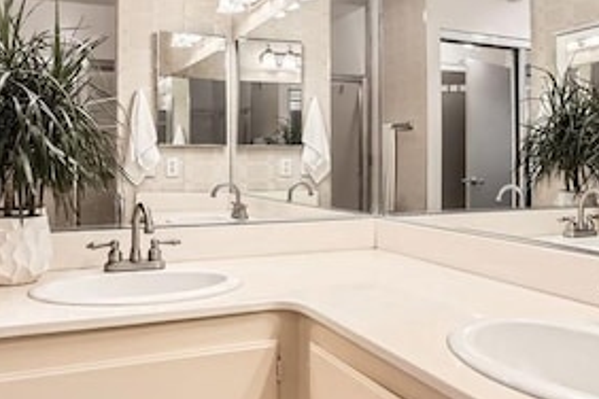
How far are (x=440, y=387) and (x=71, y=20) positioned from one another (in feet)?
4.66

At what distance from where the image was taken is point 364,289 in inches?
59.2

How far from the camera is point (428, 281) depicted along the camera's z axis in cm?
161

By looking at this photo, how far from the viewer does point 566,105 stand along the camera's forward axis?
4.85 ft

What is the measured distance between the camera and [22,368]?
47.5 inches

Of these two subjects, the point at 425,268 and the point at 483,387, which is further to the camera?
the point at 425,268

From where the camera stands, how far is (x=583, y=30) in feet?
4.64

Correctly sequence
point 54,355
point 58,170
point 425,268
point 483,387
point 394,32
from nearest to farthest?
1. point 483,387
2. point 54,355
3. point 58,170
4. point 425,268
5. point 394,32

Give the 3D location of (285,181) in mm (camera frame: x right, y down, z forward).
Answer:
(-50, -74, 2144)

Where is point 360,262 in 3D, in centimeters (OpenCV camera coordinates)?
(19, 19, 190)

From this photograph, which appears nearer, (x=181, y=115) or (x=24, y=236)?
(x=24, y=236)

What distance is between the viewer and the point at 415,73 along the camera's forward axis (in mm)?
2032

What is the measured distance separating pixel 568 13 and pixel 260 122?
41.8 inches

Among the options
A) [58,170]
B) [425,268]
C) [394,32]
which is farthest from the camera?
[394,32]

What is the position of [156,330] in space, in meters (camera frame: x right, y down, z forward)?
(-0.31, 0.28, 1.31)

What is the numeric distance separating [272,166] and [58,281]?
2.75ft

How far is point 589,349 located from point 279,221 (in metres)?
1.10

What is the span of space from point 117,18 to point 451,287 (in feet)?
4.14

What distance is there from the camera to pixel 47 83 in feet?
4.73

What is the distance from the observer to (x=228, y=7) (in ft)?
6.52

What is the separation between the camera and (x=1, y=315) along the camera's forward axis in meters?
1.25

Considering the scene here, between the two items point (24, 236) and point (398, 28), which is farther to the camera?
point (398, 28)

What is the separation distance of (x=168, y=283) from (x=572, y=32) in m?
1.27
